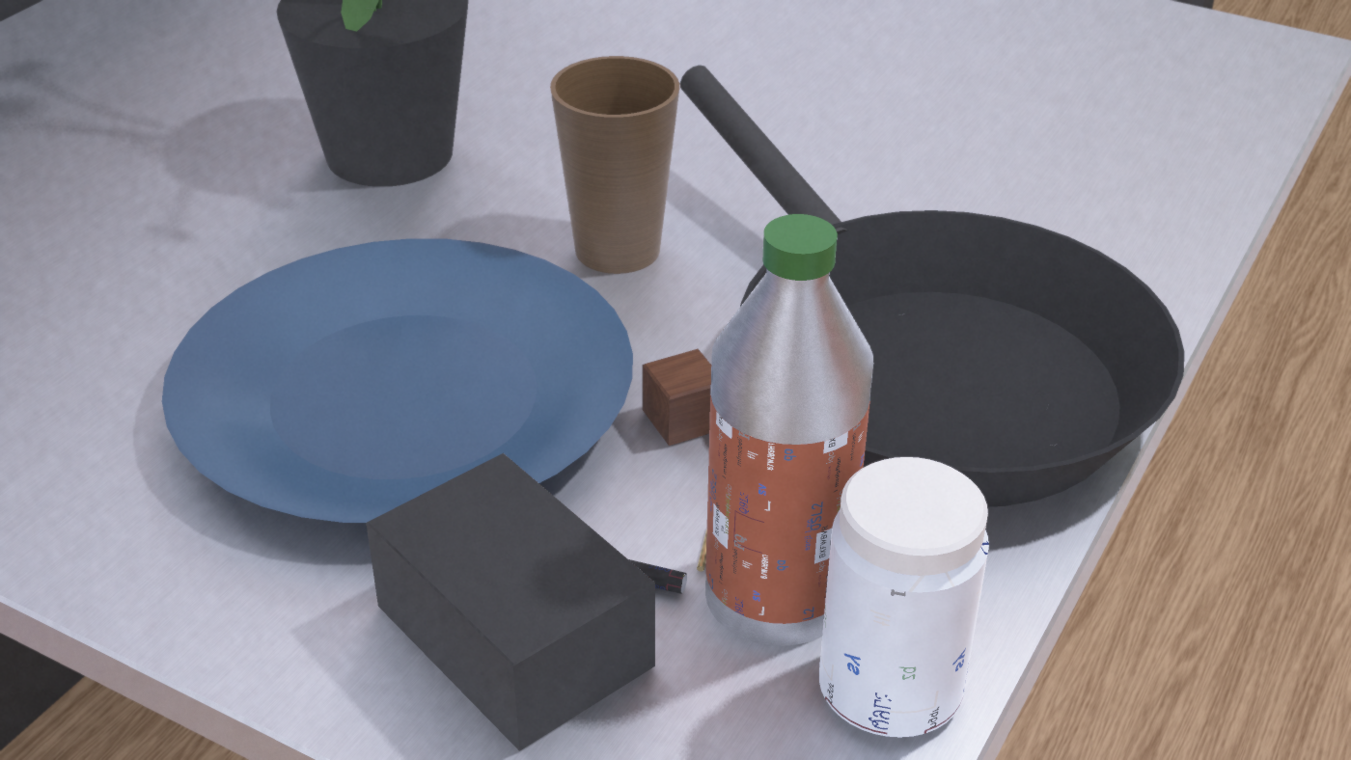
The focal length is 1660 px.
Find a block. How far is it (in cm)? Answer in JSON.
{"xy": [677, 395], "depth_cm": 87.2}
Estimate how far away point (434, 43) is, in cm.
103.7
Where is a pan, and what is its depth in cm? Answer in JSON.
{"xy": [981, 332], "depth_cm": 96.9}
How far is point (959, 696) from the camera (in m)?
0.733
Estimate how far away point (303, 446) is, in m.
0.882
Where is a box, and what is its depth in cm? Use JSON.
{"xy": [513, 598], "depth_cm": 72.2}
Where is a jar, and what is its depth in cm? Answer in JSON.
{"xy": [902, 596], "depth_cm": 67.4}
